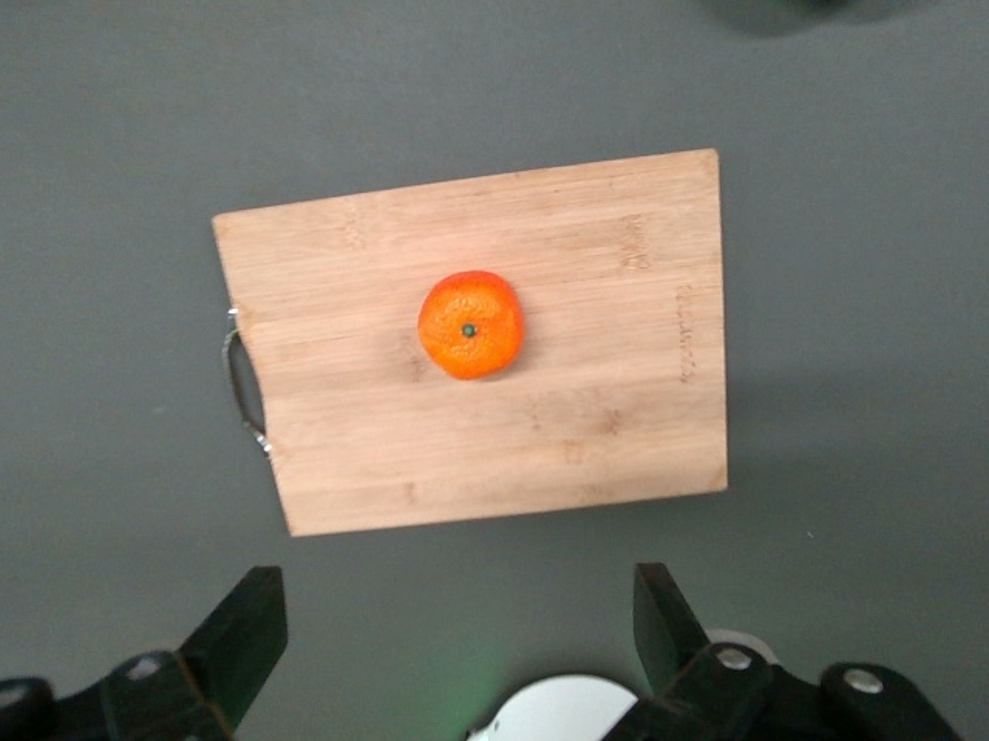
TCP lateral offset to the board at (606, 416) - right by 8.6 cm
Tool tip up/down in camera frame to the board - up
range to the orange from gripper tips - 21.2 cm
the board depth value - 42.7 cm
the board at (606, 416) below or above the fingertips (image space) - above
